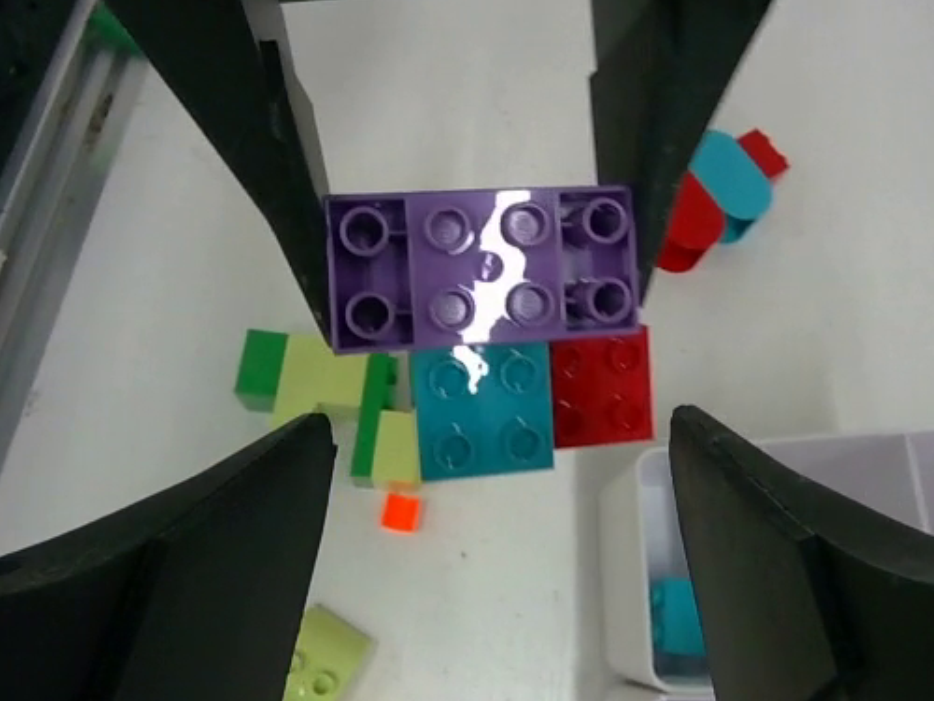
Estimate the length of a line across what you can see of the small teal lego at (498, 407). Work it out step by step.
Actual size ≈ 3.1 cm
Edge pixels: (417, 416), (551, 402)
Size in pixels = √((551 - 417)² + (416 - 402)²) = 135 px
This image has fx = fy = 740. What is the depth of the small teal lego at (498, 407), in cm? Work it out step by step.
Distance from the camera = focal length · actual size / size in pixels = 740 · 3.1 / 135 = 17.0 cm
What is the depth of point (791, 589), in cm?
8.3
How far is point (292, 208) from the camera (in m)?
0.138
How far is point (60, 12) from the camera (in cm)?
42.2
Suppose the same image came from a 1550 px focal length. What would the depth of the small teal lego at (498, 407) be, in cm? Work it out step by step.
Distance from the camera = focal length · actual size / size in pixels = 1550 · 3.1 / 135 = 35.6 cm
